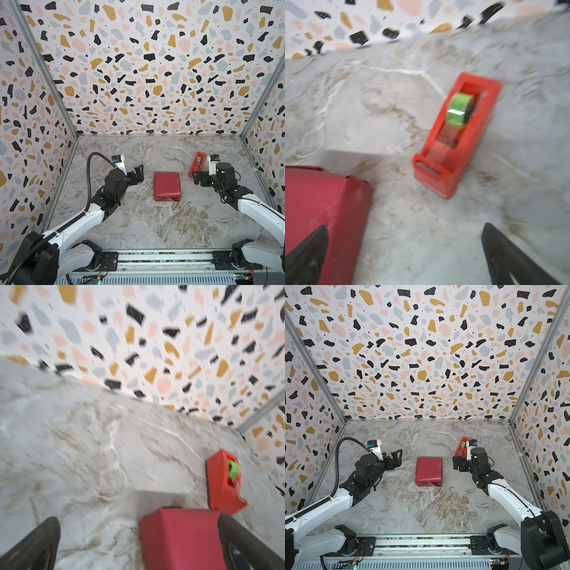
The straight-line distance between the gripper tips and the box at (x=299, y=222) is 15.2 cm.
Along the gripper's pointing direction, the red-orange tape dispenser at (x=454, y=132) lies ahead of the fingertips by 11.5 cm.
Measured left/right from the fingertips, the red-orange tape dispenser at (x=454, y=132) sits 6.2 cm to the right.
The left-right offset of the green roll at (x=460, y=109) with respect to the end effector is 6.8 cm to the right.
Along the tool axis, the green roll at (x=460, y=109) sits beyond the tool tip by 12.5 cm.
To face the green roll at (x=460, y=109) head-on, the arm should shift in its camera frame up.
